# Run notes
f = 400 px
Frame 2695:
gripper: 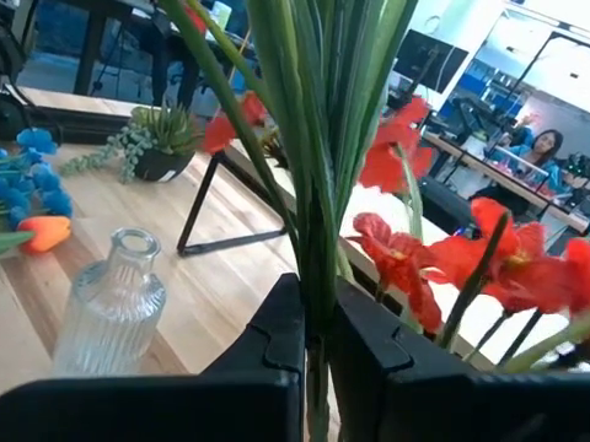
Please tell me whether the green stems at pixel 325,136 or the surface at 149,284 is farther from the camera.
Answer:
surface at 149,284
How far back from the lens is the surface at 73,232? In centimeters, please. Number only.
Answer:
40.8
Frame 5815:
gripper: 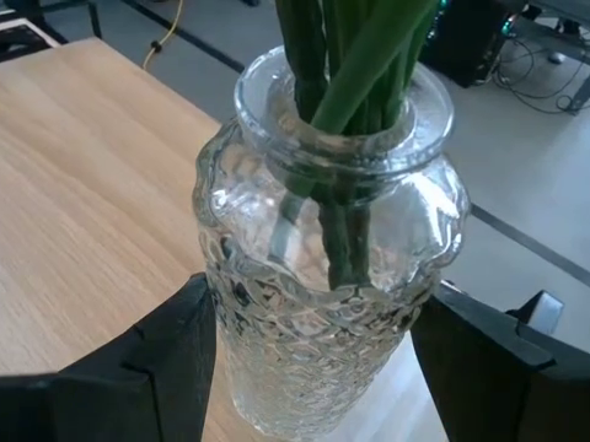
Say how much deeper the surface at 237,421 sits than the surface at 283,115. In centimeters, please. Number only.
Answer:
9.1
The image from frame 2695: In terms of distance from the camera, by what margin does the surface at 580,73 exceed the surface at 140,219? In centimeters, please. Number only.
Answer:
267.4
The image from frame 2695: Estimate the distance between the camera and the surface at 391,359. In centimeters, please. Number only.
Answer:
6.2
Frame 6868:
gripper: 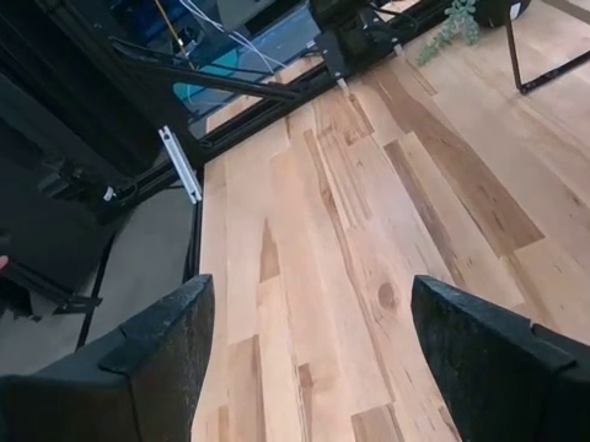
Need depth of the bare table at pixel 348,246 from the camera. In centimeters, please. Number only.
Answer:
47.8
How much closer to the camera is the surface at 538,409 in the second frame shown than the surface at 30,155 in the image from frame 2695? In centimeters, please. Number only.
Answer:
31.9
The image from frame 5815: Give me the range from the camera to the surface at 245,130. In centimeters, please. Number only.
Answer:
7.6
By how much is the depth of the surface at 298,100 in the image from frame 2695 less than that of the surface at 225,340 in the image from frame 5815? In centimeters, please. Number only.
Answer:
2.7
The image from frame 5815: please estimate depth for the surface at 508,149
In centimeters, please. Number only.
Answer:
211.9
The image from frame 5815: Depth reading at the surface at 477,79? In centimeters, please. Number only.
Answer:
248.2
